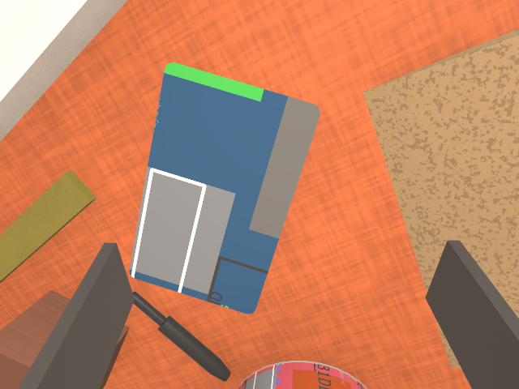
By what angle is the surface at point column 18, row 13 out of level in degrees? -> 0
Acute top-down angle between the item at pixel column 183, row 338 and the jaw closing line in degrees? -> 44
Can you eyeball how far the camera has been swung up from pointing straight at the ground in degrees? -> 18
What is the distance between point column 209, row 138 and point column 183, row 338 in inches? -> 3.2
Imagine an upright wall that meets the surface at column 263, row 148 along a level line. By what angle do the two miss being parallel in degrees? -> 90
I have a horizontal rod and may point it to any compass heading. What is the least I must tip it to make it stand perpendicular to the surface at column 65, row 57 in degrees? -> 0
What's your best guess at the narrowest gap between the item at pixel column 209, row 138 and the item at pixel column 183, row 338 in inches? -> 0.2
